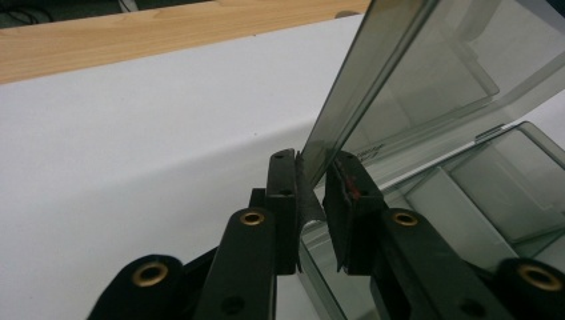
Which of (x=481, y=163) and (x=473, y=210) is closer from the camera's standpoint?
(x=473, y=210)

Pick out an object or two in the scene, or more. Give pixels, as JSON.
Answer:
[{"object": "lid", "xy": [427, 74]}]

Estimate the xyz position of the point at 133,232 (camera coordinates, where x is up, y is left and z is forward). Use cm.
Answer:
(-4.2, 8.5, 16.5)

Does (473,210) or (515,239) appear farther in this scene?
(515,239)

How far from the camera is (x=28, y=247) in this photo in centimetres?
15.2

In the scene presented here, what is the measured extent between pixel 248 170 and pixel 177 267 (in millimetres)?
141

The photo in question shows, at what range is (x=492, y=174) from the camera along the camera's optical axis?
0.624ft

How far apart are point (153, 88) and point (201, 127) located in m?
0.05

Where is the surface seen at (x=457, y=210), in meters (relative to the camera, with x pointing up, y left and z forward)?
(-0.030, -0.103, 0.168)

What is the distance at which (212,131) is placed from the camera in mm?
212

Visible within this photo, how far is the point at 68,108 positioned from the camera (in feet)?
0.67

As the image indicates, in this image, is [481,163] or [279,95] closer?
[481,163]

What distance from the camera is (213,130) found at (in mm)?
213

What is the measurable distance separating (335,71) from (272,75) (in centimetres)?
6.1

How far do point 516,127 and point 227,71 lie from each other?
22.6 cm

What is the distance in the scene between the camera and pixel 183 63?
0.25 metres

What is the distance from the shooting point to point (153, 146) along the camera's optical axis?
0.20 meters

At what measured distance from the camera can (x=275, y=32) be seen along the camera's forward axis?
0.948ft
